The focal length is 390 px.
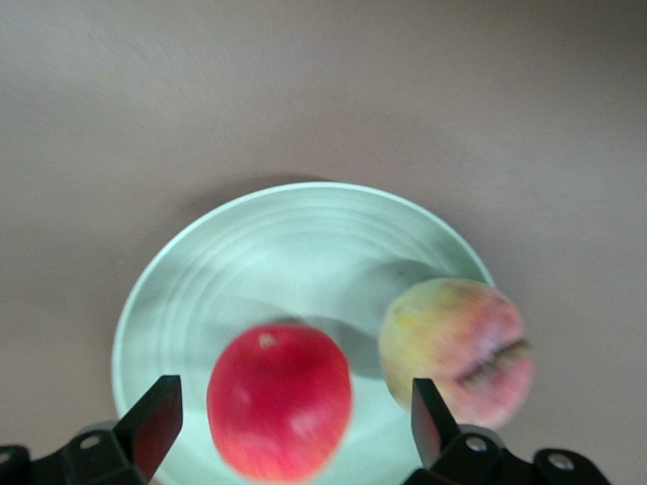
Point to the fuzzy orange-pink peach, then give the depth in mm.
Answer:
(457, 349), 184 mm

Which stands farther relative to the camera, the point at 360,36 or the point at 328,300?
the point at 328,300

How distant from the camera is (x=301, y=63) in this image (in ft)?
0.685

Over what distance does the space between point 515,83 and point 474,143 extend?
4.0 cm

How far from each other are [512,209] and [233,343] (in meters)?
0.183

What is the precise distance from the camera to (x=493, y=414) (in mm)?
187

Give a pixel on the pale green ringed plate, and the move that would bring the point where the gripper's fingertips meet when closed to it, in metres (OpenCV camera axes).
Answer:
(253,243), offset (-0.030, -0.060, 0.056)

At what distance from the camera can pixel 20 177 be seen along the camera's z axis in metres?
0.208

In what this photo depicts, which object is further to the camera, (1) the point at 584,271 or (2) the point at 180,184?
(1) the point at 584,271

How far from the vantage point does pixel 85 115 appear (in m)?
0.204

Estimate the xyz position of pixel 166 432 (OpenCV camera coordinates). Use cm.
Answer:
(-5.6, 6.6, 13.5)

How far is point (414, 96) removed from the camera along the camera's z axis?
0.219m

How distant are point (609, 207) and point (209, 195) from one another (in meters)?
0.249

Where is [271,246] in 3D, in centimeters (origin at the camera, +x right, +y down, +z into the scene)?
(-3.1, 0.1, 22.3)

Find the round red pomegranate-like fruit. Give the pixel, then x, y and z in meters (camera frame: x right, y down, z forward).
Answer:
(280,400), at (-0.019, 0.066, 0.165)

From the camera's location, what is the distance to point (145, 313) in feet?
0.708

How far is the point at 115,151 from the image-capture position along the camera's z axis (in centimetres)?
21.0

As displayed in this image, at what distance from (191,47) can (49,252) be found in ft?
0.454

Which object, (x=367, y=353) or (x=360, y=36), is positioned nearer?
(x=360, y=36)

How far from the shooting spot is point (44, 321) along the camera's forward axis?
22.8cm
